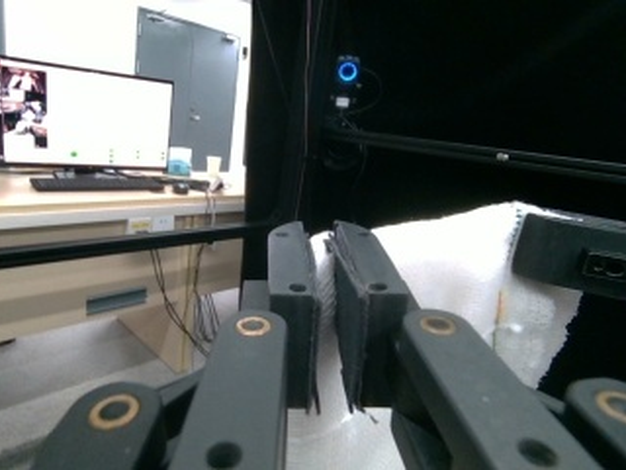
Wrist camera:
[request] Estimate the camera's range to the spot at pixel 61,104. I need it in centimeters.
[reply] 140.4 centimeters
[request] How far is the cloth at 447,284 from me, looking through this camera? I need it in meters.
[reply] 0.159 meters
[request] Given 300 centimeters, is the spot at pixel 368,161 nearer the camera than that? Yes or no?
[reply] yes
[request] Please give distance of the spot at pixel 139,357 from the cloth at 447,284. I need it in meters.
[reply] 1.846 meters
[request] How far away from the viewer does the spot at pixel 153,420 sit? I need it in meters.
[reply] 0.052 meters
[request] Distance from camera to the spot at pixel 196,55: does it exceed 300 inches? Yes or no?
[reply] no
